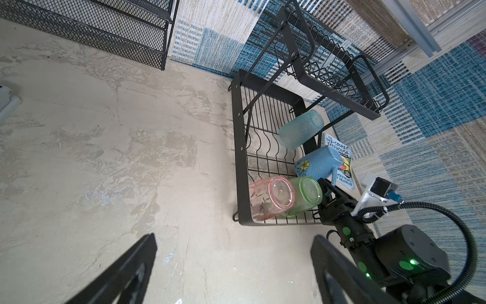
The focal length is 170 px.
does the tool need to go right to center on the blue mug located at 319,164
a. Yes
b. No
a
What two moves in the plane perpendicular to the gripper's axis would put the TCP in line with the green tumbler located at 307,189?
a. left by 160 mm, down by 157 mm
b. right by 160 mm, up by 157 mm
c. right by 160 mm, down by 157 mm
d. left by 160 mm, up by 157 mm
c
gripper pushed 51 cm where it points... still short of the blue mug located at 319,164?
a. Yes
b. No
b
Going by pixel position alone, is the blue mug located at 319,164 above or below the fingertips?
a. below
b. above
b
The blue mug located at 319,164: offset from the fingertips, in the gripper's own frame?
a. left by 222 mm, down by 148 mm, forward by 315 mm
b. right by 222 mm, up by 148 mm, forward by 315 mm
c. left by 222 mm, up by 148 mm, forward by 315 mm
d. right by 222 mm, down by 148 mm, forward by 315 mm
d
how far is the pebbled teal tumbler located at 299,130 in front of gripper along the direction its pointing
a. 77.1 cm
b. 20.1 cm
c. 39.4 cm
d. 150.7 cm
c
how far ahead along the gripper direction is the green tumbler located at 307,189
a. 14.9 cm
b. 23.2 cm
b
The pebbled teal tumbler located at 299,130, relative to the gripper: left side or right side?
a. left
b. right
b
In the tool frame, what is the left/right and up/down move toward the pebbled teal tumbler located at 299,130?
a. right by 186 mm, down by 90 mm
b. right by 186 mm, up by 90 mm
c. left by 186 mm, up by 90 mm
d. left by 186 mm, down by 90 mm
a
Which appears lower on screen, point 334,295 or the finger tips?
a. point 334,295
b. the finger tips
a
